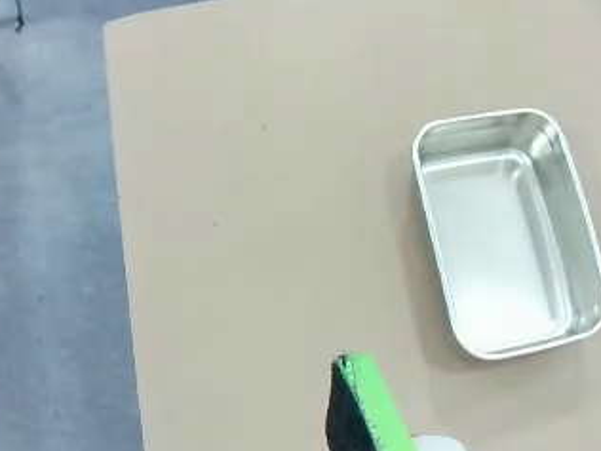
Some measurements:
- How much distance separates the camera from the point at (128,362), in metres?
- 1.373 metres or so.
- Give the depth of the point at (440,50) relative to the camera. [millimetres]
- 611 millimetres or so.
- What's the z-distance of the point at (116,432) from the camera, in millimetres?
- 1320 millimetres from the camera.
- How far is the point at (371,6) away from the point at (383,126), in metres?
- roughly 0.127 metres
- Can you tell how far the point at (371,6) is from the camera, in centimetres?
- The camera is 62.6 centimetres from the point at (371,6).
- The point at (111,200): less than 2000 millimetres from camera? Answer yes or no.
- yes
